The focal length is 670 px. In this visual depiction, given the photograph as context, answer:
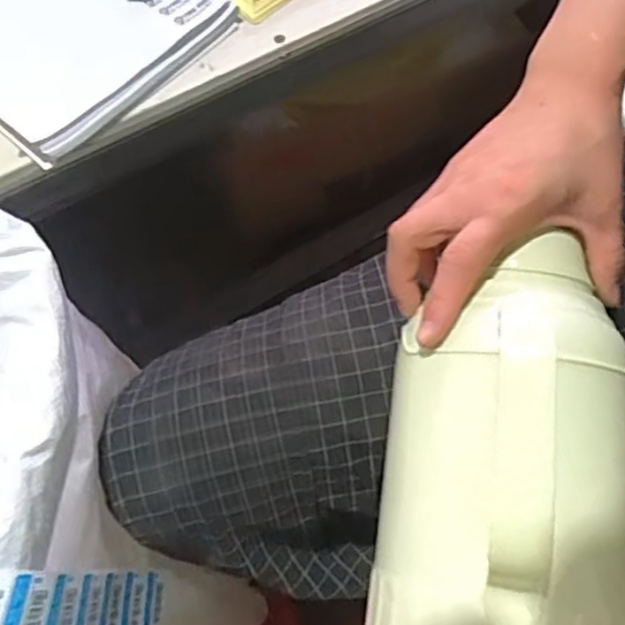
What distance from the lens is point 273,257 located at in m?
1.078

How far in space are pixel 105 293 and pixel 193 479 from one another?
0.651 metres

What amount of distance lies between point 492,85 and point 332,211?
321 millimetres

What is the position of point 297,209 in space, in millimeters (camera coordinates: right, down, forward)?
(-22, -161, 1037)

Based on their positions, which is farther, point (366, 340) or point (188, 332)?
point (188, 332)

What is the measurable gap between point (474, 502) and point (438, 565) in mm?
32

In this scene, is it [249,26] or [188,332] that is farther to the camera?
[188,332]

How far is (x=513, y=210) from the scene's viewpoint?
33.8 cm

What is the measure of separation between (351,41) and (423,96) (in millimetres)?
391

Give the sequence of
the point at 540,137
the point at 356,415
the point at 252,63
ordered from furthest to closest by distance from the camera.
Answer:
the point at 252,63
the point at 356,415
the point at 540,137

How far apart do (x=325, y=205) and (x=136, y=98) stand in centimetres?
53.9

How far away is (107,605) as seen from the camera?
441 mm

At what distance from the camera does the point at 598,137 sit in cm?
34.2

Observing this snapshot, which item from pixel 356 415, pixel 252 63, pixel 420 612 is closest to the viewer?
pixel 420 612

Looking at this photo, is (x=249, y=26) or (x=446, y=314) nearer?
(x=446, y=314)

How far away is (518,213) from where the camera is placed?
1.115 ft

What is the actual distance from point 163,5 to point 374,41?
19.4 cm

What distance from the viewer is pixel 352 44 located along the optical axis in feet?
1.963

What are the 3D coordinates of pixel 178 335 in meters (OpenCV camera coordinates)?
(-0.204, 0.031, 1.064)

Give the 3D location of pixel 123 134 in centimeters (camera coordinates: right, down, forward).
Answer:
(-15.2, -14.4, 54.0)

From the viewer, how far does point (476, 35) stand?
92.5cm

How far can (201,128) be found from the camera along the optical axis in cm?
59.6

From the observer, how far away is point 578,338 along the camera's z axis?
32.6cm
